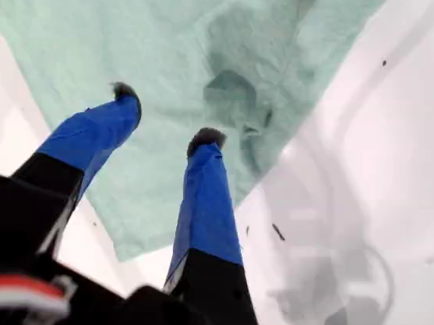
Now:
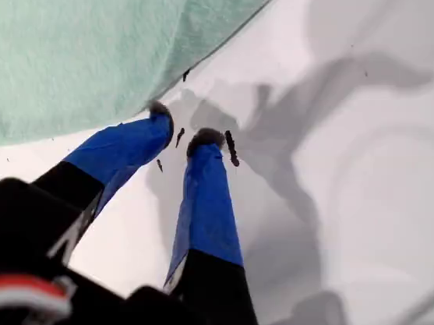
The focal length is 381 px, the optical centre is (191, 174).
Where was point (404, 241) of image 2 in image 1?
[410, 231]
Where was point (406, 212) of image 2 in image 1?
[405, 216]
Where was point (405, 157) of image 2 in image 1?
[394, 190]
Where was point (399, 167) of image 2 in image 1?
[393, 195]
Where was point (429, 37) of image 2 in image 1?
[385, 135]
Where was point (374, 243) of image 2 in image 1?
[395, 236]
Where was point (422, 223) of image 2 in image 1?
[415, 219]
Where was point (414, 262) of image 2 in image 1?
[418, 240]
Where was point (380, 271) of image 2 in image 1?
[404, 250]
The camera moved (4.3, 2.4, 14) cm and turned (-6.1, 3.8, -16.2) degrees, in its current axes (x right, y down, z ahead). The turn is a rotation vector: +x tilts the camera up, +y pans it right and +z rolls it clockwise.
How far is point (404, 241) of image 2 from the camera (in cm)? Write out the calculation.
Same point in image 1: (410, 231)
Lens distortion: small
Corrected for the turn = (410, 231) rotated by (6.1, -3.8, 16.2) degrees = (357, 242)
Shift in x = 357 - 404 = -47 px
Pixels from centre = 357 - 191 = 166 px
Depth = (focal length * move right - pixels from centre * move ahead) / shift = (381 * 4.3 - 166 * 14) / (-47) = (1638.3 - 2324) / (-47) = -685.7 / (-47) = 14.6 cm
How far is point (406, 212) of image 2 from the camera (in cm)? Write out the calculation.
Same point in image 1: (405, 216)
Lens distortion: small
Corrected for the turn = (405, 216) rotated by (6.1, -3.8, 16.2) degrees = (357, 227)
Shift in x = 357 - 406 = -49 px
Pixels from centre = 357 - 191 = 166 px
Depth = (focal length * move right - pixels from centre * move ahead) / shift = (381 * 4.3 - 166 * 14) / (-49) = (1638.3 - 2324) / (-49) = -685.7 / (-49) = 14.0 cm
